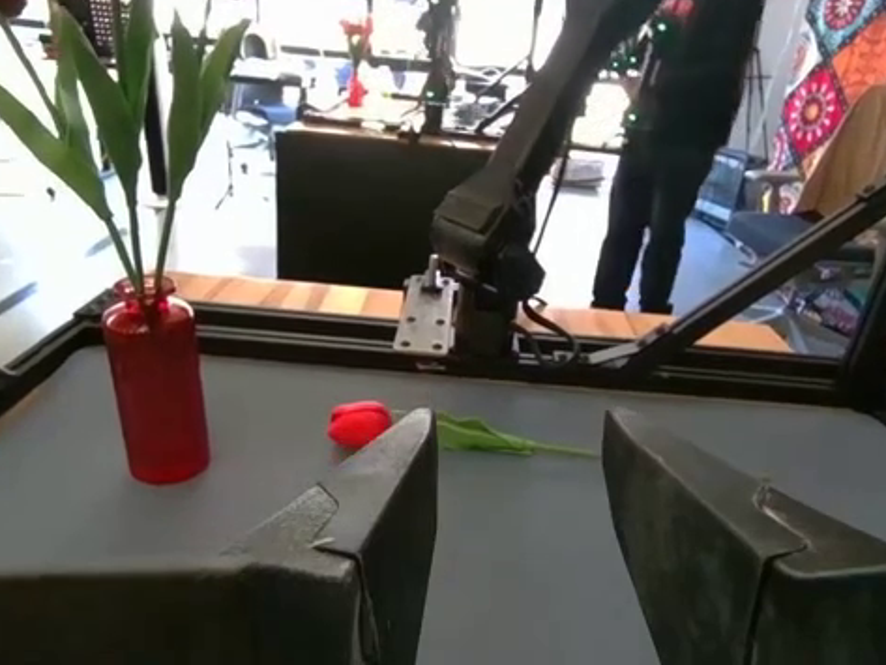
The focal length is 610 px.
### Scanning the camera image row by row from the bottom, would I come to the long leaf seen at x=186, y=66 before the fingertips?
no

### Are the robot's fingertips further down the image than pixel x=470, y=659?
no

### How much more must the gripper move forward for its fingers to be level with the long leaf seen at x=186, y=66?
24.0 centimetres

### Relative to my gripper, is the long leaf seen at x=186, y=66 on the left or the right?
left

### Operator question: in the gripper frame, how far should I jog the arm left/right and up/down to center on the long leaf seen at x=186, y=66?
15.4 centimetres left, then 7.9 centimetres up

